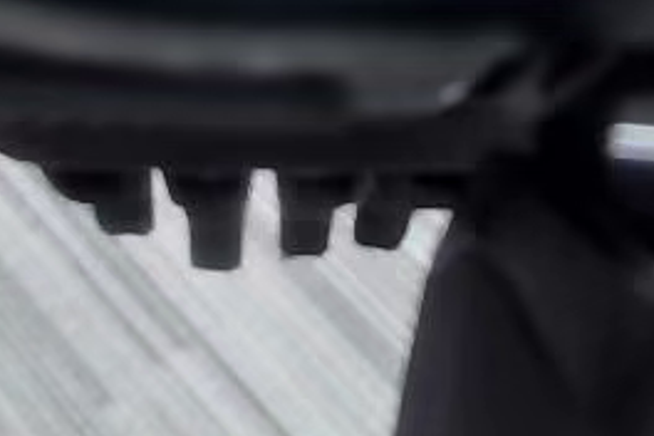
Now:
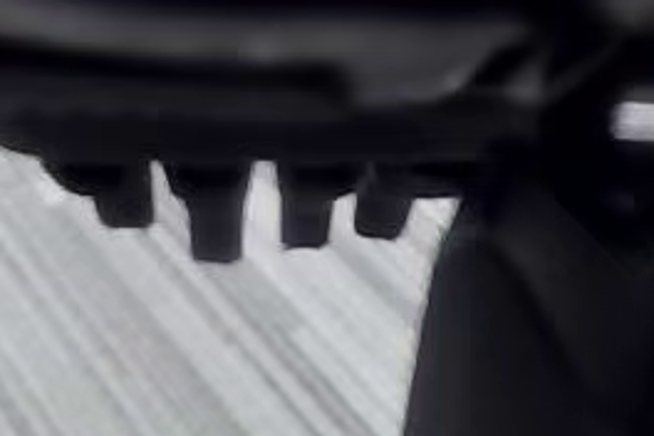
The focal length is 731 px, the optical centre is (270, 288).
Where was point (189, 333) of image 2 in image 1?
out of view
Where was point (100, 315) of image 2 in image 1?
out of view
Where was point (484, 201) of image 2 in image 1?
on the gripper
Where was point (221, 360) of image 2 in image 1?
[23, 244]
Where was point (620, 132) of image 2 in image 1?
moved
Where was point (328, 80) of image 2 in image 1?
on the gripper
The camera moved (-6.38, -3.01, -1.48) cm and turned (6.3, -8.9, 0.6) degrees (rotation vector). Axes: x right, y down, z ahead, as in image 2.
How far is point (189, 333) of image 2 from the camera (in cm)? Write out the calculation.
Match in image 1: out of view, so can't triangulate
Depth: about 64.6 cm
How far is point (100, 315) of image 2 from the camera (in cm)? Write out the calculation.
Match in image 1: out of view, so can't triangulate
Depth: about 63.9 cm
